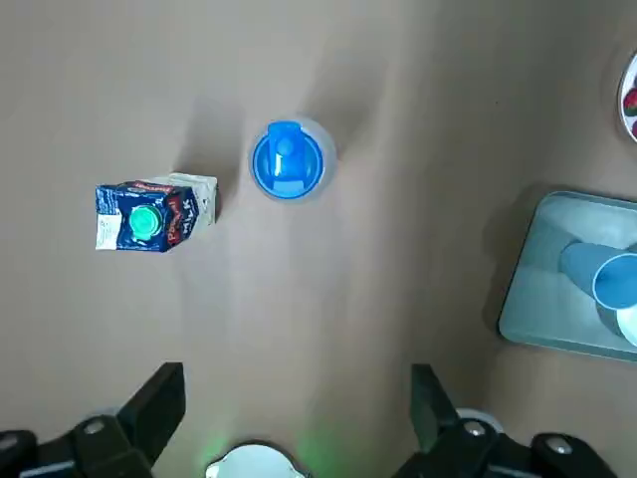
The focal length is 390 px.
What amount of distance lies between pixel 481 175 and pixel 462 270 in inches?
5.92

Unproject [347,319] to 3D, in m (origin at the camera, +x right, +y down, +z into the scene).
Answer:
(0.046, 0.124, 0.645)

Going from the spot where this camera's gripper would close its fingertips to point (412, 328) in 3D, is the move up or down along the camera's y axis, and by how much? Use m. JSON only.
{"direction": "down", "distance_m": 0.089}

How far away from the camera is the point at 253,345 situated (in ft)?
2.176

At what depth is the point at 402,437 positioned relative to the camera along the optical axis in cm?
70.4

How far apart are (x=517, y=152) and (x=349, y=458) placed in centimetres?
60.6

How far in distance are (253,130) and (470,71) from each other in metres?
0.320

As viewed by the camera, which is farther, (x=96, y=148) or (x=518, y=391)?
(x=518, y=391)

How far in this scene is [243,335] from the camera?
2.161 feet

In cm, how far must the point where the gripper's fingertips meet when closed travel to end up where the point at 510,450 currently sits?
8.2

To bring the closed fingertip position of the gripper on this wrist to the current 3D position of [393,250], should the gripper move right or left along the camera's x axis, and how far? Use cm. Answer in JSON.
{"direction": "right", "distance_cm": 12.4}

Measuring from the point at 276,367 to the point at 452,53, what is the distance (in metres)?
0.565

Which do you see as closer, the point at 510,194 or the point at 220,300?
the point at 510,194

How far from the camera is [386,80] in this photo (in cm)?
54.5

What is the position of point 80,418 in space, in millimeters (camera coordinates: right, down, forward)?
(-448, 325, 714)

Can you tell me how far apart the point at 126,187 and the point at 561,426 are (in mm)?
803

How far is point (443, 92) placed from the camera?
1.797 feet

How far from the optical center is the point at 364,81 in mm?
547

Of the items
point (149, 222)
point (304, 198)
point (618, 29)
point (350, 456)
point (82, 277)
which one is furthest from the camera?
point (350, 456)

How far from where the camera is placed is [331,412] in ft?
2.278

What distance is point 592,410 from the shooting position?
678 mm

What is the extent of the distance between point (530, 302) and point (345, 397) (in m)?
0.350

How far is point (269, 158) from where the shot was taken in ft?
1.100

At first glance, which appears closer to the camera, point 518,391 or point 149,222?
point 149,222

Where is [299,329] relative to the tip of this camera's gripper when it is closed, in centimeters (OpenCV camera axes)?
(-2.7, 9.2, 49.7)

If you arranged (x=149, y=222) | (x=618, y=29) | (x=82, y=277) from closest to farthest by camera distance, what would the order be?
(x=149, y=222), (x=618, y=29), (x=82, y=277)

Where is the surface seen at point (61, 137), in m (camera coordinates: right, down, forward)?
(-0.393, -0.162, 0.580)
